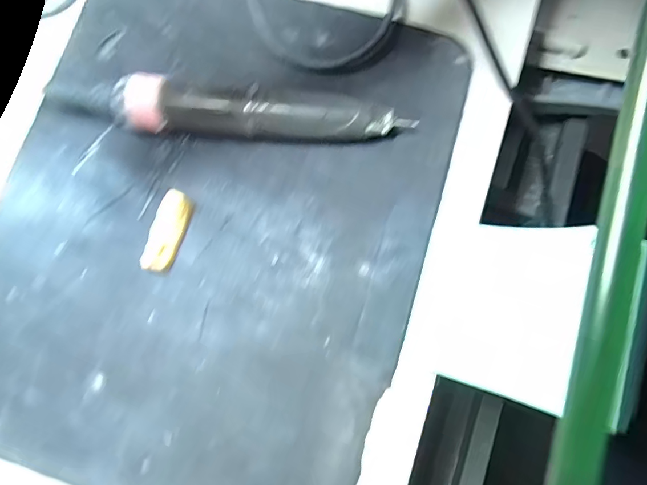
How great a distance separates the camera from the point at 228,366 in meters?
0.23

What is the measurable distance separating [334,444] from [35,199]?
0.21m

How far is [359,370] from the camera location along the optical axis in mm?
228

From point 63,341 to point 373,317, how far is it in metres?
0.17

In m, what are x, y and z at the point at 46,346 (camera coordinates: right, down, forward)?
(-0.150, 0.056, 0.236)

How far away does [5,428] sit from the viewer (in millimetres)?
228

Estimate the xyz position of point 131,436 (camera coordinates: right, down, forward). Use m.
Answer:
(-0.099, 0.100, 0.226)

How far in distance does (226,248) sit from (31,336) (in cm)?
11.5

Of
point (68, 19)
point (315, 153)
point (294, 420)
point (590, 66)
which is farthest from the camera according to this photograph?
point (590, 66)

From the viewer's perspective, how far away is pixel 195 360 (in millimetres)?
230

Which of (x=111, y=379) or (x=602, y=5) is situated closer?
(x=111, y=379)

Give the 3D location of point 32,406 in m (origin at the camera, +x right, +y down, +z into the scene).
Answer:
(-0.154, 0.087, 0.231)

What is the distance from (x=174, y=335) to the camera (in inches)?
9.21

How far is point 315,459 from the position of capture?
0.22 m

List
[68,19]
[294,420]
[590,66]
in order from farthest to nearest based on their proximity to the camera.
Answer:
1. [590,66]
2. [68,19]
3. [294,420]

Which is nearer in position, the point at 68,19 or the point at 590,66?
the point at 68,19

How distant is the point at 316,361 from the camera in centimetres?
22.8

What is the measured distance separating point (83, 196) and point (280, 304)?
0.13 metres

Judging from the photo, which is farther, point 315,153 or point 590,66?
point 590,66

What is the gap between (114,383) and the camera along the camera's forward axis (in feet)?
0.76

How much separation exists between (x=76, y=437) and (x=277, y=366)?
0.11 meters

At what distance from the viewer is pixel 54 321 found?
9.38 inches

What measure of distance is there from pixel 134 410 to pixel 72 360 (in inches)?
1.75
